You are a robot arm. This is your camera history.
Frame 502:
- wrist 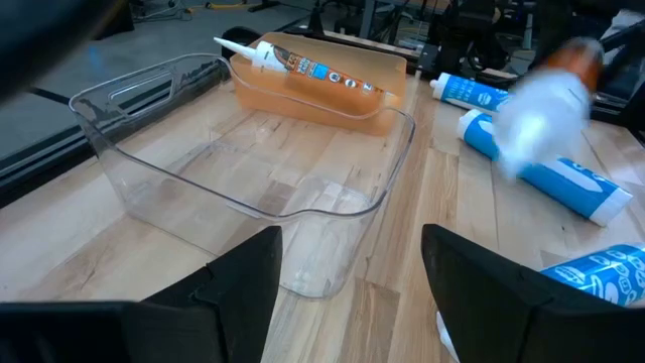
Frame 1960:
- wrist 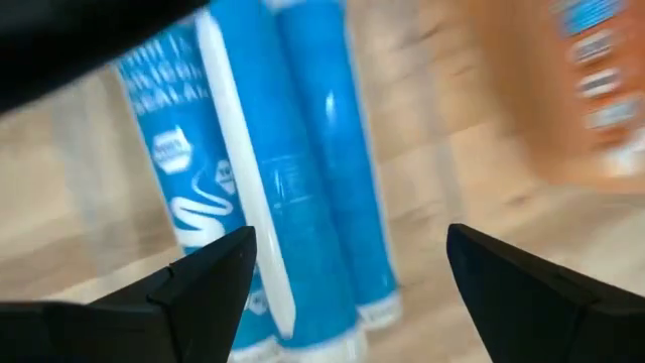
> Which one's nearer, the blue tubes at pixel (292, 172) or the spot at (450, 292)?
blue tubes at pixel (292, 172)
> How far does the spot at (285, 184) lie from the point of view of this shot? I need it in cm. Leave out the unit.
15.5
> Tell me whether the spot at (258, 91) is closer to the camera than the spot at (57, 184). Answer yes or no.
Yes.
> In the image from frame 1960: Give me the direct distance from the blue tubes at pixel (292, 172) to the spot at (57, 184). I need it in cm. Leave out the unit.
15.6
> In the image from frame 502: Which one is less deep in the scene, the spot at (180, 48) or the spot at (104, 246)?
spot at (104, 246)
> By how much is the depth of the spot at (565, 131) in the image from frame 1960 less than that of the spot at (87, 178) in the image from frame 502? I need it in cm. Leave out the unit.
10.5
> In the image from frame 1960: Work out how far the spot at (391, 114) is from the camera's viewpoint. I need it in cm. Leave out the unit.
24.2
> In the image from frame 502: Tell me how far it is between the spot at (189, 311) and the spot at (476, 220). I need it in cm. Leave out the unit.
37.8
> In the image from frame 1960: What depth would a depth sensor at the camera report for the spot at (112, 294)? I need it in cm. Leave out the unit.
6.3
